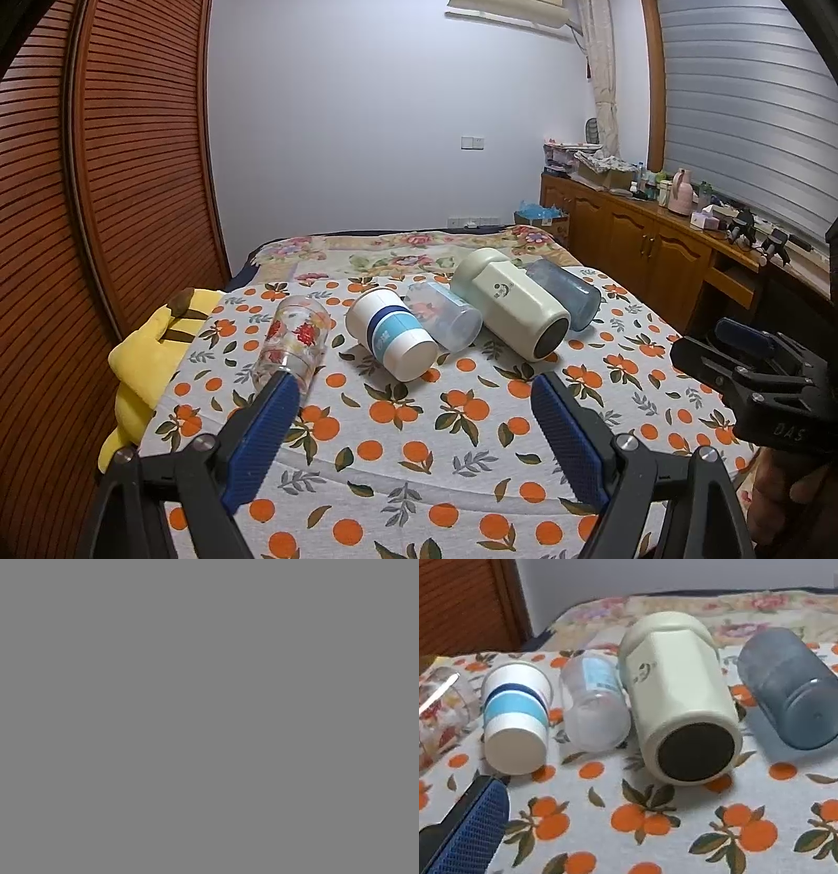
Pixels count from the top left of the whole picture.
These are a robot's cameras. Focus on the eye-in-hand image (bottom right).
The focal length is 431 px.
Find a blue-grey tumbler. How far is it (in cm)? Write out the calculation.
Pixel: (795, 689)
Edge pixels: (764, 714), (822, 661)
Apparent span = sqrt((822 - 764)^2 + (714 - 661)^2) = 79 px
Physical span: about 6.1 cm
Distance = focal length * physical span / apparent span = 431 * 6.1 / 79 = 33.3 cm
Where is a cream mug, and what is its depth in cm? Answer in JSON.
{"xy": [683, 707], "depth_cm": 27.3}
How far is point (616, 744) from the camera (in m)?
0.351
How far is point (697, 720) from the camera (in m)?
0.270
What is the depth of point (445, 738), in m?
0.362
